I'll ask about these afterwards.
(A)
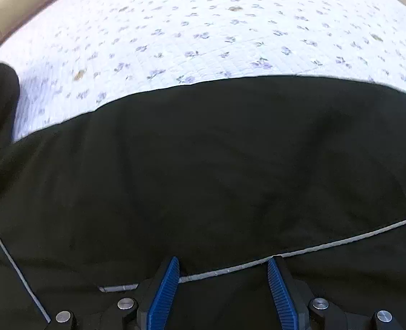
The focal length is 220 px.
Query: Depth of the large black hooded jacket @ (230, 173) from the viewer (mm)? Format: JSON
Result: {"result_mm": 120}
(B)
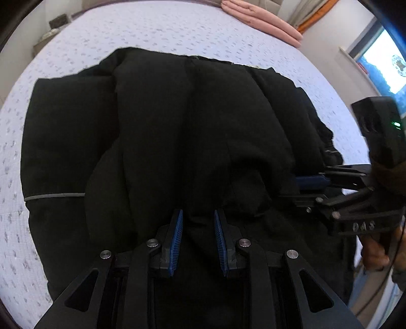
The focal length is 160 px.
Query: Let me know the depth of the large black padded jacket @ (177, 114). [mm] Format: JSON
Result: {"result_mm": 114}
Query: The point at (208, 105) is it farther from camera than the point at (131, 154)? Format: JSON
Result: {"result": true}
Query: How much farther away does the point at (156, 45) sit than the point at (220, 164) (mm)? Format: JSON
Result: {"result_mm": 170}
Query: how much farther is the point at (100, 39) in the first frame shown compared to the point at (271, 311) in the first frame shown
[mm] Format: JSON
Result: {"result_mm": 193}
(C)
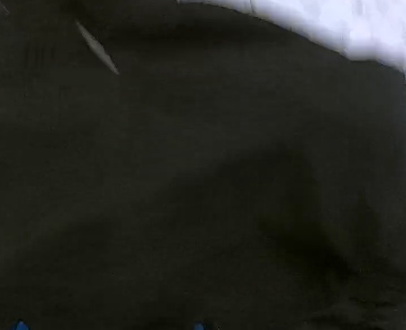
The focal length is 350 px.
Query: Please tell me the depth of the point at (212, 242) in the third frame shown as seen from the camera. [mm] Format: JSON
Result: {"result_mm": 168}
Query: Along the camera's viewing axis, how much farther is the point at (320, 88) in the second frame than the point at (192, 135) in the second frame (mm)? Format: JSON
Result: {"result_mm": 404}
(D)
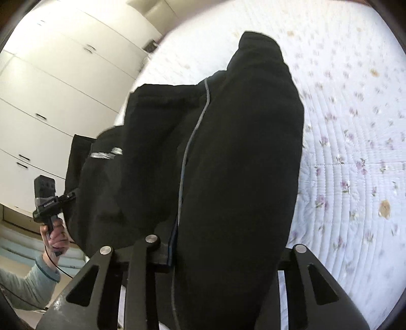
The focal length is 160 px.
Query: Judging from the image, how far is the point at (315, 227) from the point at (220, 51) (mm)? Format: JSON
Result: {"result_mm": 497}
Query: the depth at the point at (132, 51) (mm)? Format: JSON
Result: {"result_mm": 1407}
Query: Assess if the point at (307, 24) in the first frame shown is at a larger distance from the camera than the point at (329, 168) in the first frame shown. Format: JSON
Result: {"result": true}
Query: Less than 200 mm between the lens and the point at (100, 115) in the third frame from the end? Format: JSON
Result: {"result": true}
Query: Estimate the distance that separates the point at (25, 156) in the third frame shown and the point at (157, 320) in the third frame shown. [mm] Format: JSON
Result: {"result_mm": 110}
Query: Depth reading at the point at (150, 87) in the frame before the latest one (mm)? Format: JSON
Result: {"result_mm": 190}
